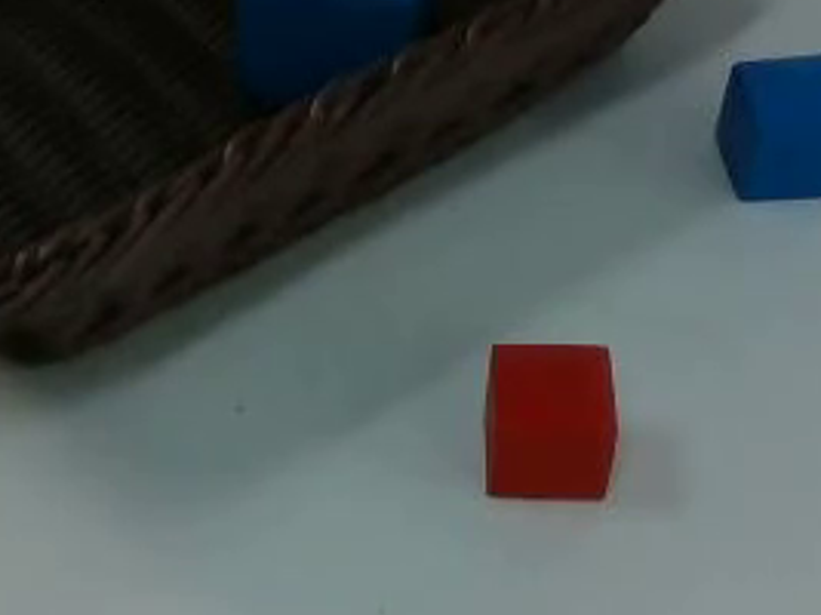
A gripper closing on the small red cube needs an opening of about 3.1 cm.
